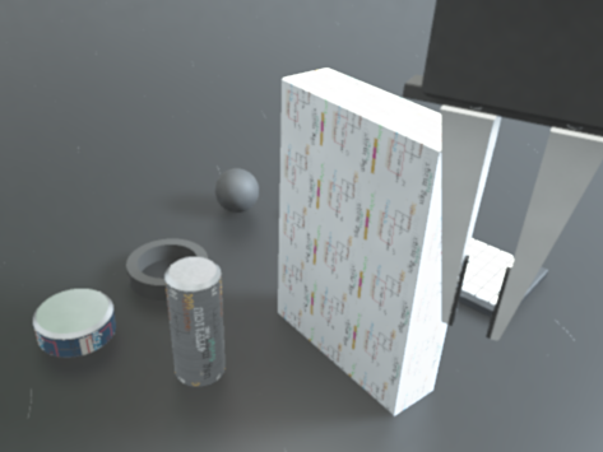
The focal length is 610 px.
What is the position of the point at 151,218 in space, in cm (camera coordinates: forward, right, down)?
(91.0, -22.6, -1.1)

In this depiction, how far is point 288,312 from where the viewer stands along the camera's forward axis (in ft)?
2.345

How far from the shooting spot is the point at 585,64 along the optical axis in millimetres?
197

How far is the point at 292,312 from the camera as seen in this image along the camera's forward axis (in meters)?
0.708

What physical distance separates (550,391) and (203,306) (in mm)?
376

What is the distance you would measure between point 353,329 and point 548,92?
44.0cm

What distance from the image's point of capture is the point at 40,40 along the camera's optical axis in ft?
5.504

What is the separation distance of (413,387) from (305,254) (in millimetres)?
175

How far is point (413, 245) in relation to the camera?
50.9 cm

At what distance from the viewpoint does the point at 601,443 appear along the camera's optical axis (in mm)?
590

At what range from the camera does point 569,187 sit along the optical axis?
8.94 inches

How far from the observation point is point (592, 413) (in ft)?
2.040

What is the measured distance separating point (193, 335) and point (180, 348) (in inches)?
1.01

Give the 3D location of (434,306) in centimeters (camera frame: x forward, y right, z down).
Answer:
(55.8, 12.1, 7.4)
